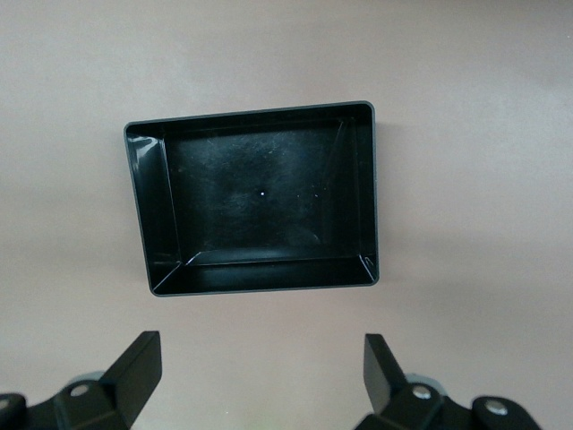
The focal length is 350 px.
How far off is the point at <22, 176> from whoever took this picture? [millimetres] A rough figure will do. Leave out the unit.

568

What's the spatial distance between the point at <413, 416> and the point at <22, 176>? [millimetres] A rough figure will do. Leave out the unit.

682

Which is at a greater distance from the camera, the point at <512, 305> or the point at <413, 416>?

point at <512, 305>

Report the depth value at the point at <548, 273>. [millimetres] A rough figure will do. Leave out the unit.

550

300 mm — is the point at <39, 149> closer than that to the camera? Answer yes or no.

No

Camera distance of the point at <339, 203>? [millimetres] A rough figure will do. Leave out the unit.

547

